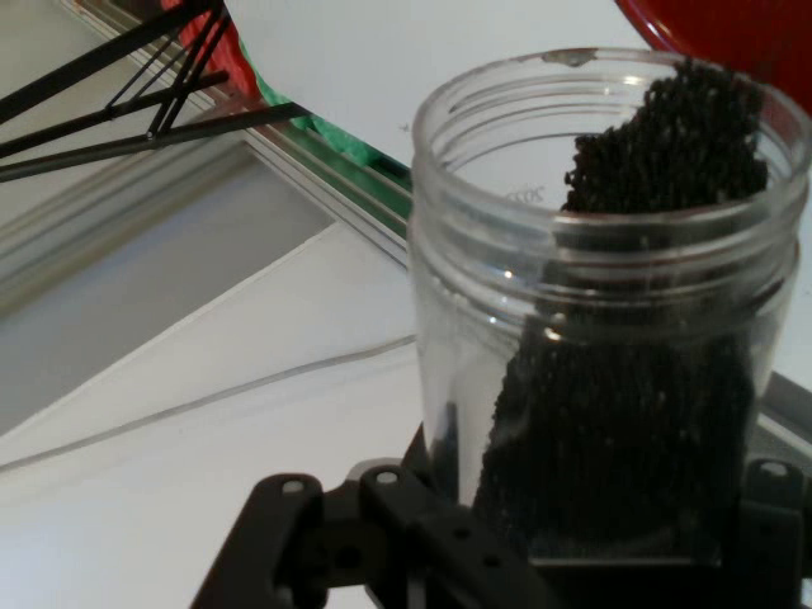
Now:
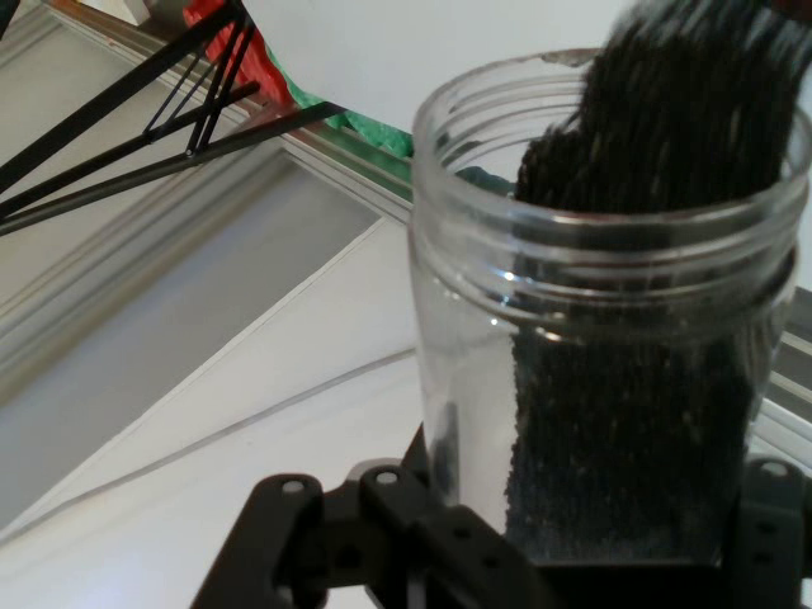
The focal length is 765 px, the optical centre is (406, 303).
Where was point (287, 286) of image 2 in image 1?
[234, 278]
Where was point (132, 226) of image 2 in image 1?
[82, 200]
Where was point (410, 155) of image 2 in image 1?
[371, 165]
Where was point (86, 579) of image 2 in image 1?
out of view
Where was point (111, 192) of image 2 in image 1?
[65, 164]
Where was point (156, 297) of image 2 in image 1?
[99, 275]
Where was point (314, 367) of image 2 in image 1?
[251, 362]
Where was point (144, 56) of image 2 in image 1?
[116, 31]
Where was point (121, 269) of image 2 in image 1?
[65, 242]
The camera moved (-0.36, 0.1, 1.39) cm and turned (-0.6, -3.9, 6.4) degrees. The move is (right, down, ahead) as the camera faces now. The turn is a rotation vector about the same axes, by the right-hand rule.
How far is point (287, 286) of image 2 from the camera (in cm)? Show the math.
Same point in image 1: (234, 278)
Lens distortion: small
Without the rotation = (234, 278) rotated by (0.6, 3.9, -6.4) degrees = (286, 287)
Disparity in x = 286 − 287 = -1 px, too small to triangulate
Depth ≈ 90.6 cm
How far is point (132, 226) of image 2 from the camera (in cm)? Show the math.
Same point in image 1: (82, 200)
Lens distortion: small
Without the rotation = (82, 200) rotated by (0.6, 3.9, -6.4) degrees = (132, 228)
Disparity in y = 228 − 226 = 2 px, too small to triangulate
Depth ≈ 104.4 cm
